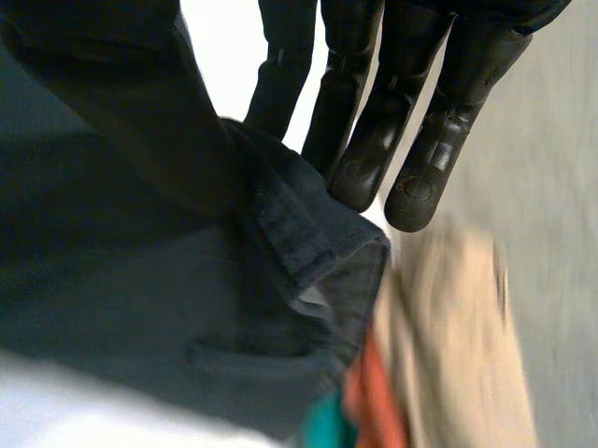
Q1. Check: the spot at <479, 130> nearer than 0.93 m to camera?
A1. Yes.

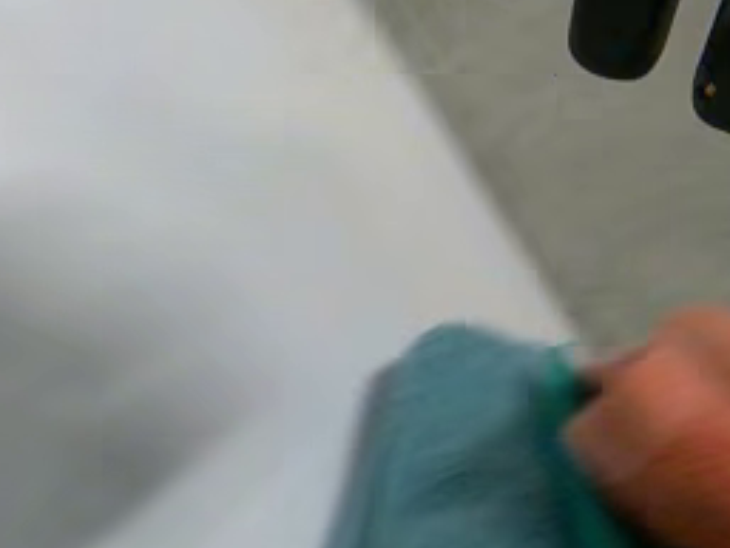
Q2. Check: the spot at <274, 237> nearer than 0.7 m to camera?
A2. Yes.

